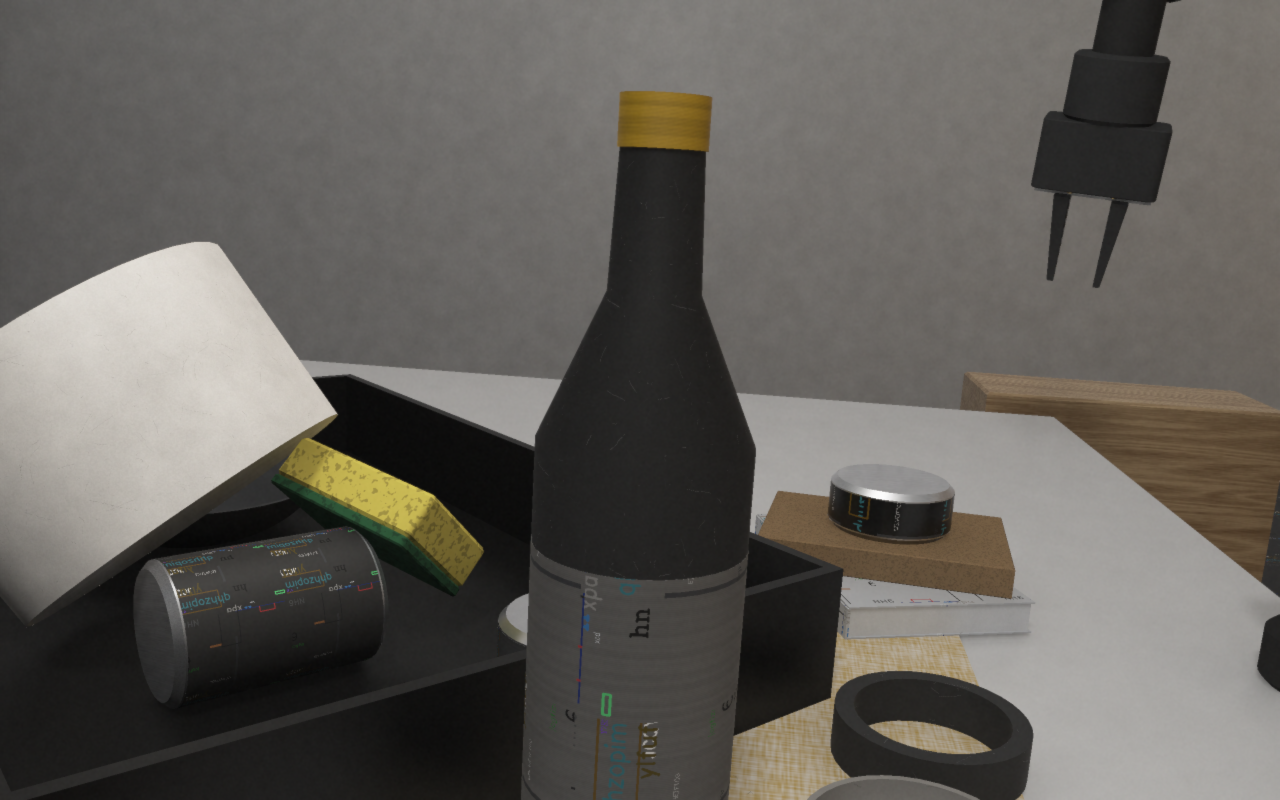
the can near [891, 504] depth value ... 72.9 cm.
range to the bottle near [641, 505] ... 34.2 cm.
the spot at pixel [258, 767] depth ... 38.9 cm.
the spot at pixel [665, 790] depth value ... 36.4 cm.
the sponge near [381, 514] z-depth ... 58.1 cm.
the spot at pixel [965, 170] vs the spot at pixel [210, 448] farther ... The spot at pixel [965, 170].
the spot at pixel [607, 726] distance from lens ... 35.8 cm.
